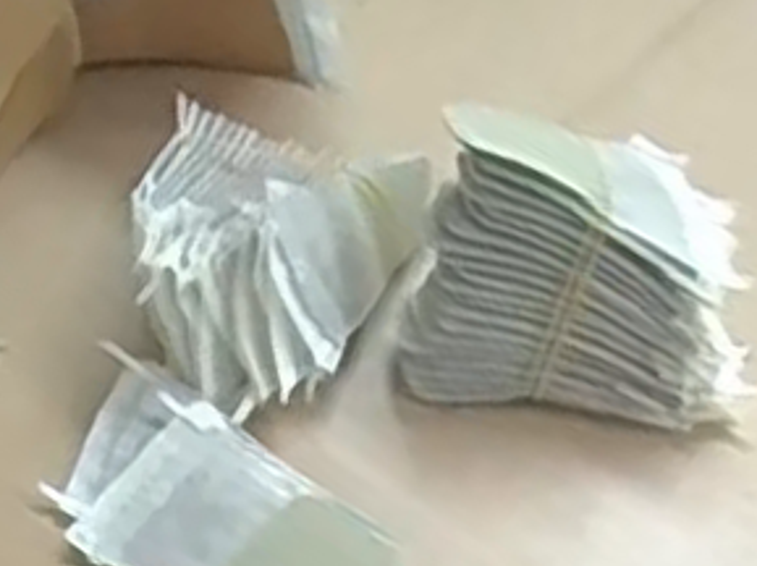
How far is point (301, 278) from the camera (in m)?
0.550
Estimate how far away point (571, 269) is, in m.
0.516
